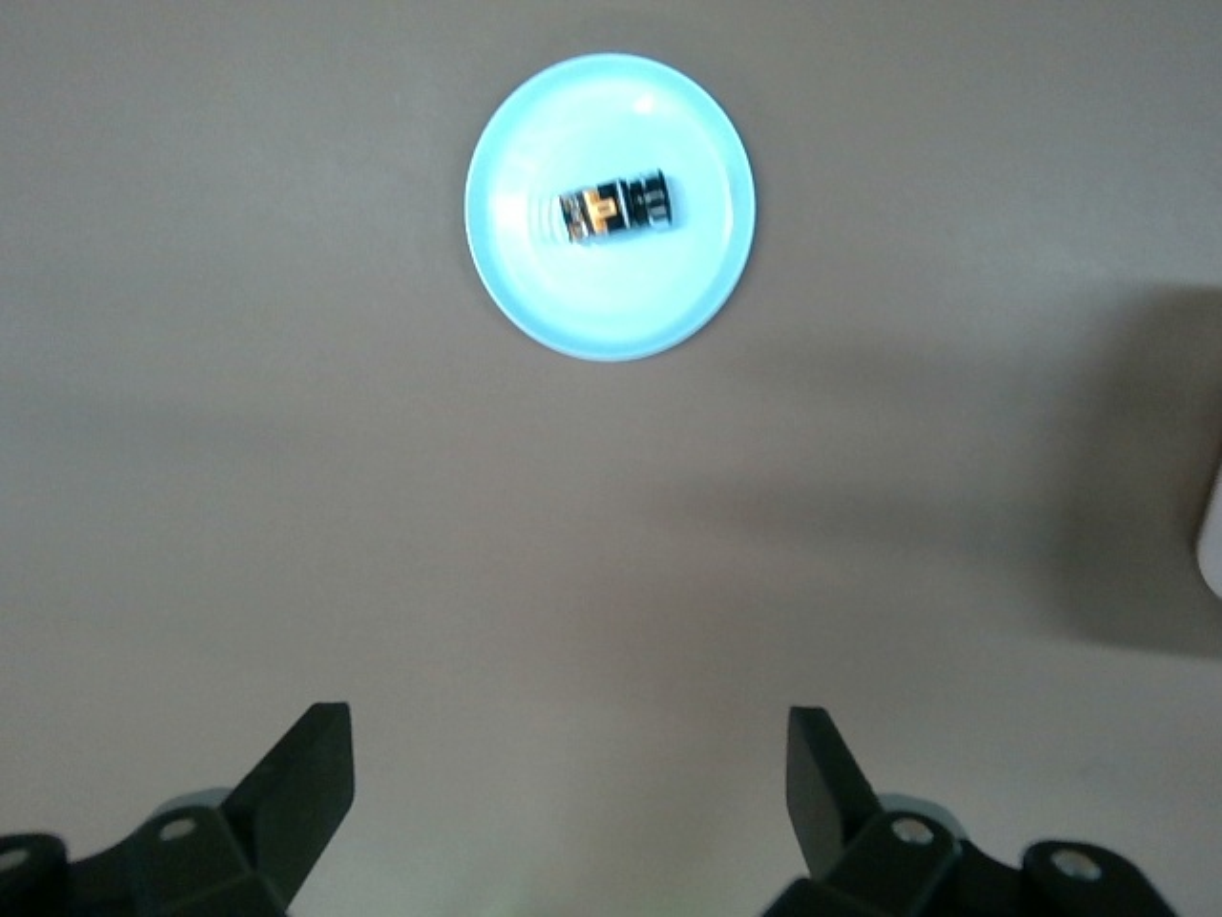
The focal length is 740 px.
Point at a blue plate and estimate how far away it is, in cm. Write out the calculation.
Position in the image: (707, 287)
Opposite edges: (610, 54), (610, 360)
Span in pixels = 360 - 54 = 306 px
Real span ≈ 18.9 cm
Distance from the camera = focal length * real span / span in pixels = 740 * 18.9 / 306 = 45.7 cm
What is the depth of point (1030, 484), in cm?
51.5
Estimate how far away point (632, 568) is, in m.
0.551
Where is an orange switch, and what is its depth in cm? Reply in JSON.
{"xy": [615, 207], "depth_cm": 45.5}
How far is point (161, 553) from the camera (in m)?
0.574
